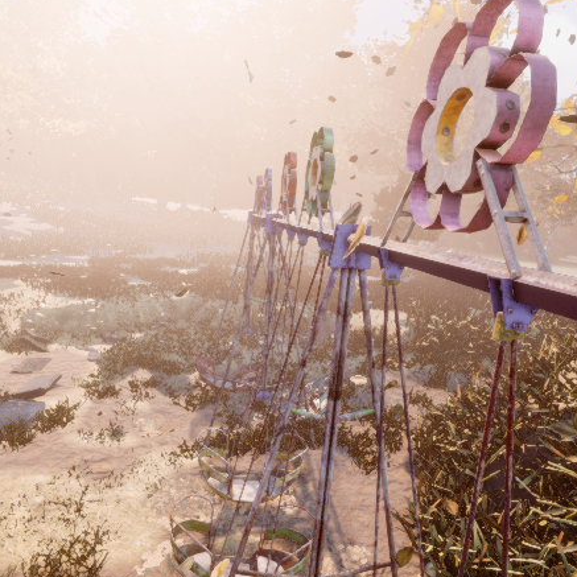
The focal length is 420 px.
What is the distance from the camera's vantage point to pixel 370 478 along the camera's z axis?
1038 cm

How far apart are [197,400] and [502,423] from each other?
354 inches

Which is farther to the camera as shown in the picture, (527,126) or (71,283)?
(71,283)

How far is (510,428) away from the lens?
208 centimetres

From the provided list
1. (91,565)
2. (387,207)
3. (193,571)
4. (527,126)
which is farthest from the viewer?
(387,207)

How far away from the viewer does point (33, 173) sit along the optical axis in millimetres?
60358

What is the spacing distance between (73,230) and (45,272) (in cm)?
2415

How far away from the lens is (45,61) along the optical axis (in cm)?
6368

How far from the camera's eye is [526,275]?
5.98 ft

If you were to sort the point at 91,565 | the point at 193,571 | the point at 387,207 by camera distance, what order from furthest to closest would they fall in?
1. the point at 387,207
2. the point at 91,565
3. the point at 193,571

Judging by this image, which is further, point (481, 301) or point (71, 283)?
point (481, 301)

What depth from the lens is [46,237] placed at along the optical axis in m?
44.1

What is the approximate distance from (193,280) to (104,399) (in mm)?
16853

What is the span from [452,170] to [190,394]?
13.6m

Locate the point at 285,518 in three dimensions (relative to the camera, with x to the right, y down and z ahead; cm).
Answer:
(-7, 516, 897)

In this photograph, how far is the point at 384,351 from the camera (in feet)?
11.1

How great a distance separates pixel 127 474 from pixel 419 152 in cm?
977

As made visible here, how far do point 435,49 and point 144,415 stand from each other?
48.4 metres

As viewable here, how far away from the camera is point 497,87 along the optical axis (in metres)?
2.22

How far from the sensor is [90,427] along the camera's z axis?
39.4ft

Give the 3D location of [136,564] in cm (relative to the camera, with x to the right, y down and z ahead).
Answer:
(-278, 506, 715)

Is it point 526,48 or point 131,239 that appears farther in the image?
point 131,239

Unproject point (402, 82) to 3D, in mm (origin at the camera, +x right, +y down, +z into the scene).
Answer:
(13328, -24048, 53492)
